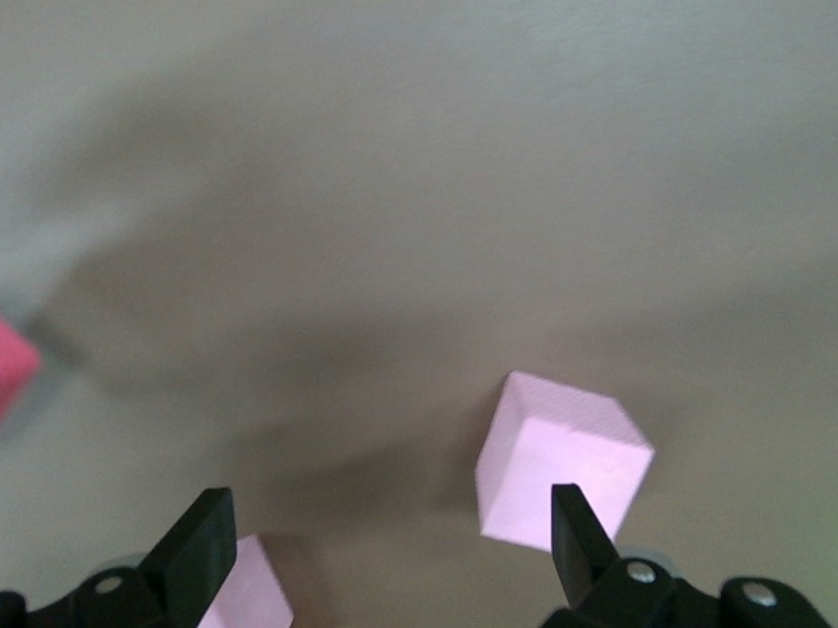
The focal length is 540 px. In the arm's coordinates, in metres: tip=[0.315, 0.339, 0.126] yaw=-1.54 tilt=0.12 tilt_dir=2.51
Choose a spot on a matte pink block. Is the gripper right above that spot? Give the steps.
Matte pink block: at (556, 433)
Where the gripper would land: (426, 356)
Offset right in the image ≈ 0.061 m
Offset up in the image ≈ -0.019 m
Image right, in the arm's axes = (cos(yaw), sin(yaw)) = (cos(-1.54), sin(-1.54)) = (0.031, -1.000)
Image up, in the arm's axes = (-sin(yaw), cos(yaw)) = (1.000, 0.031)
Move = offset right * image right + offset up * image up = 0.061 * (0.031, -1.000) + (-0.019) * (1.000, 0.031) = (-0.017, -0.062) m
New position = tip + move = (0.315, 0.339) + (-0.017, -0.062) = (0.298, 0.277) m
Distance to move = sqrt((-0.017)^2 + (-0.062)^2) = 0.064 m
Lined up (within 0.02 m)? 0.064 >= 0.02, so no
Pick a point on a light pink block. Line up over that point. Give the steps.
Light pink block: at (249, 600)
Where the gripper would land: (426, 356)
Offset right in the image ≈ -0.096 m
Offset up in the image ≈ -0.129 m
Image right, in the arm's axes = (cos(yaw), sin(yaw)) = (cos(-1.54), sin(-1.54)) = (0.031, -1.000)
Image up, in the arm's axes = (-sin(yaw), cos(yaw)) = (1.000, 0.031)
Move = offset right * image right + offset up * image up = -0.096 * (0.031, -1.000) + (-0.129) * (1.000, 0.031) = (-0.132, 0.092) m
New position = tip + move = (0.315, 0.339) + (-0.132, 0.092) = (0.183, 0.431) m
Distance to move = sqrt((-0.132)^2 + 0.092^2) = 0.161 m
Lined up before moving (within 0.02 m)? 0.161 >= 0.02, so no
